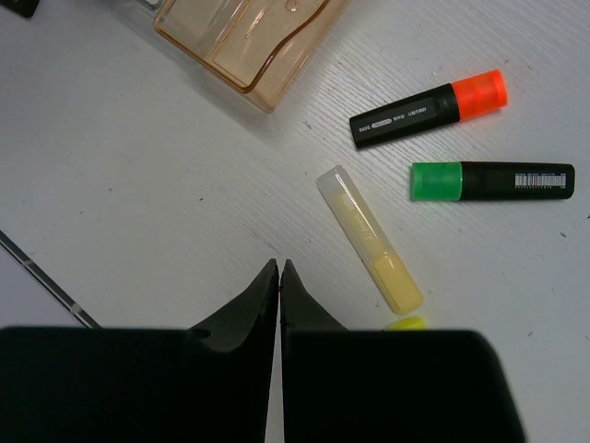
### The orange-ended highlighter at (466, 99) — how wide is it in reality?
2.5 centimeters

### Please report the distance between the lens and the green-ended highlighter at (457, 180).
24.4 centimeters

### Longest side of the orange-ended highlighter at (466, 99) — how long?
10.4 centimeters

